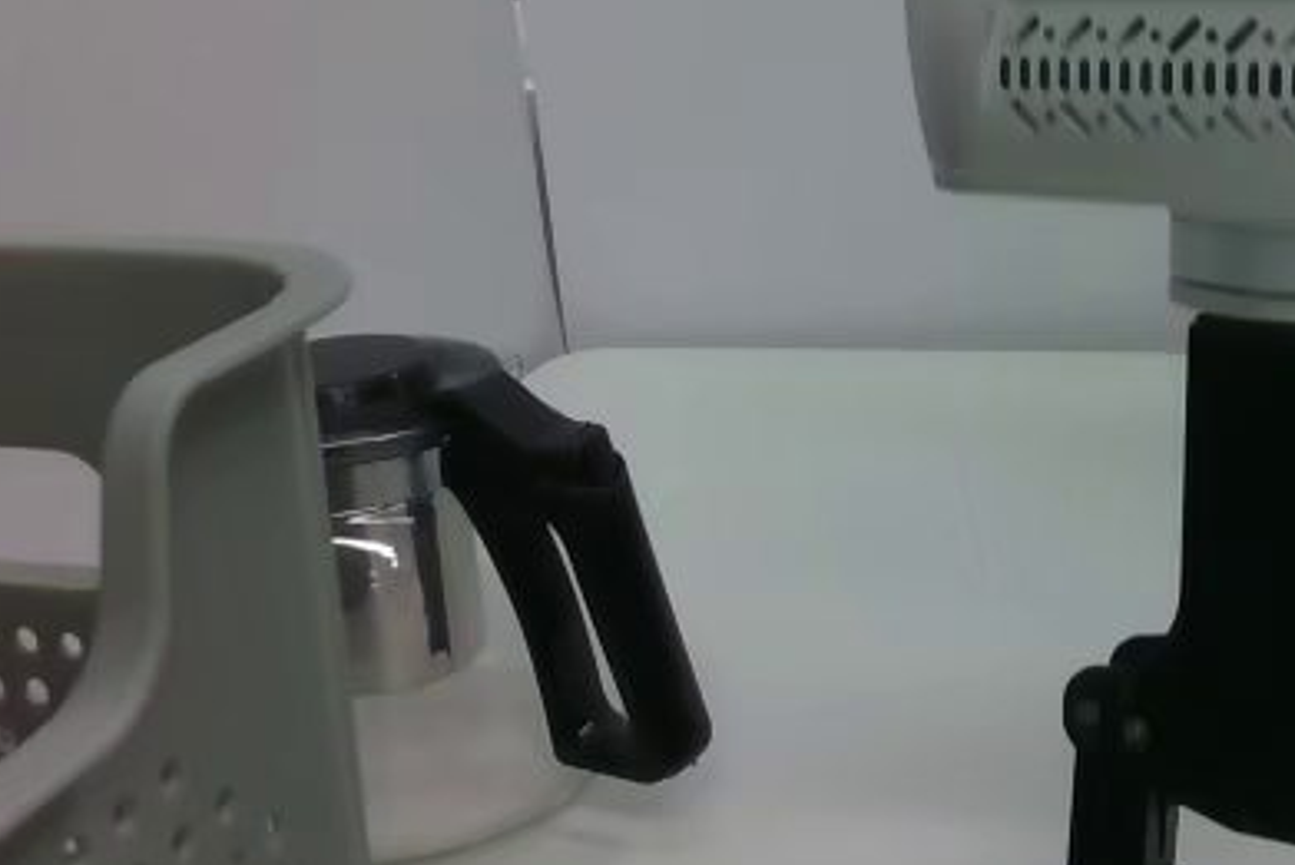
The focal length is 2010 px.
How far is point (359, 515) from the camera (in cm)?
48.2
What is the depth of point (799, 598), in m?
0.636
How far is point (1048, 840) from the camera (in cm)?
49.2
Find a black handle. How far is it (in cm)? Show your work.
Location: (538, 478)
Endpoints: (496, 375), (659, 781)
Size in the image = √((659 − 496)² + (781 − 375)²) = 437 px
Real size ≈ 10.6 cm
Distance = focal length × real size ÷ size in the image = 2010 × 10.6 ÷ 437 = 48.8 cm
